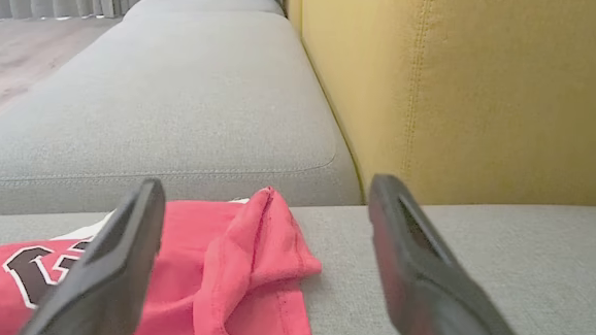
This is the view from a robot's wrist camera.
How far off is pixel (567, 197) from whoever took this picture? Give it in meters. 0.612
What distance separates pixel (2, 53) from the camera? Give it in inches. 103.0
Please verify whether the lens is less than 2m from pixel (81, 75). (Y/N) Y
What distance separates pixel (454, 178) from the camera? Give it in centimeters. 59.3
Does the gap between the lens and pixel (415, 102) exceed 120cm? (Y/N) N
